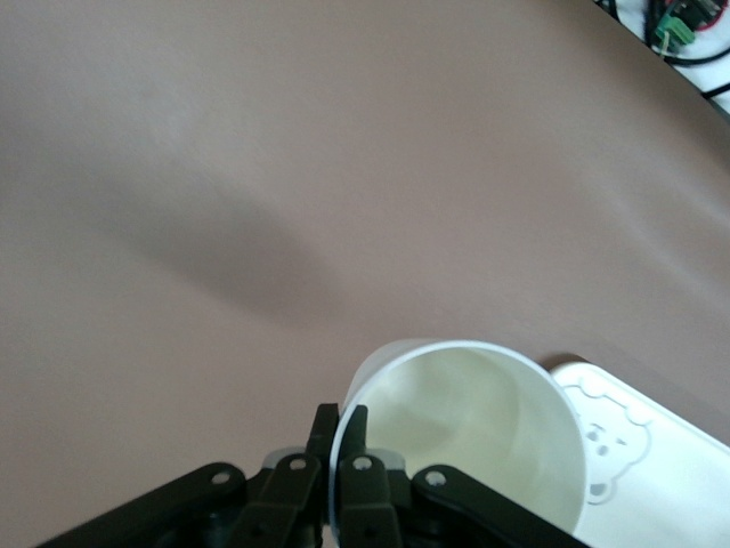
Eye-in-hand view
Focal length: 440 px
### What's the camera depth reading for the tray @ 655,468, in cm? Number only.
37.5

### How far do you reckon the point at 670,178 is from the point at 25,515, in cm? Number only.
56.9

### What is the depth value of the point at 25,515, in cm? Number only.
33.8

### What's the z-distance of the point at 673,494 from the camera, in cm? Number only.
37.9

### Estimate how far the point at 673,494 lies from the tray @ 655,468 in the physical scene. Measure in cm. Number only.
3.1

